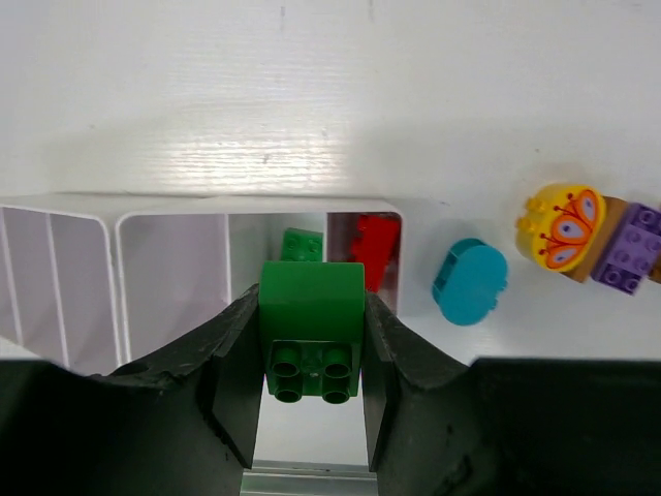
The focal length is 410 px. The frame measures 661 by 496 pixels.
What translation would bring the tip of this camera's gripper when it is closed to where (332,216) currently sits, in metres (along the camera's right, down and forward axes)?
(0.007, -0.037, 0.087)

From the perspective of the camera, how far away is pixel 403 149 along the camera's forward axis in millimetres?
307

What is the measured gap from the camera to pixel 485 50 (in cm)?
28.9

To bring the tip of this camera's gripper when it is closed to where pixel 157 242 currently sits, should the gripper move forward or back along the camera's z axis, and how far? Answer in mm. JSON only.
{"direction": "forward", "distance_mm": 79}

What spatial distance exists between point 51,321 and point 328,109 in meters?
0.25

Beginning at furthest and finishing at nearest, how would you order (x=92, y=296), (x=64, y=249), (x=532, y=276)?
1. (x=532, y=276)
2. (x=92, y=296)
3. (x=64, y=249)

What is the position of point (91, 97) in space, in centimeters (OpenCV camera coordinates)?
(-18.7, -12.0, 31.3)

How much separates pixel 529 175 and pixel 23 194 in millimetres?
407

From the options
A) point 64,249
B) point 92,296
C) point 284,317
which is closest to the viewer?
point 284,317

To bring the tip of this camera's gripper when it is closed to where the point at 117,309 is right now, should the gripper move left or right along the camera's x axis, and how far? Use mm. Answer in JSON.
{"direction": "left", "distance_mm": 99}

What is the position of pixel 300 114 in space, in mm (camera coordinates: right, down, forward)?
(-23, -104, 306)

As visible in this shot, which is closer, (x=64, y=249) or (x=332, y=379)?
(x=332, y=379)

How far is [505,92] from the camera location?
0.29m

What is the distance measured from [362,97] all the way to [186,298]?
20.7cm

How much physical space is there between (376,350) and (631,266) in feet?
0.97

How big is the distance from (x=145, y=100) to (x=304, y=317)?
10.60 inches

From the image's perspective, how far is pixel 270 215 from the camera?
31.8 centimetres

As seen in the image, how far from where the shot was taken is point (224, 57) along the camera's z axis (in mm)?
301

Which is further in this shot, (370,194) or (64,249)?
(370,194)

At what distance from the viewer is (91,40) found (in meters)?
0.30

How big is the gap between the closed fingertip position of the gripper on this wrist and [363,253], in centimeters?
11.2

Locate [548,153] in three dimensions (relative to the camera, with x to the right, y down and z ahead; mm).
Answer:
(163, -73, 301)

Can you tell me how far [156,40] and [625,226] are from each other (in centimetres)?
37.2

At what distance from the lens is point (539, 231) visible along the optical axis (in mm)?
283

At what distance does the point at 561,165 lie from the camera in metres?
0.30

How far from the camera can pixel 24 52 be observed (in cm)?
30.9
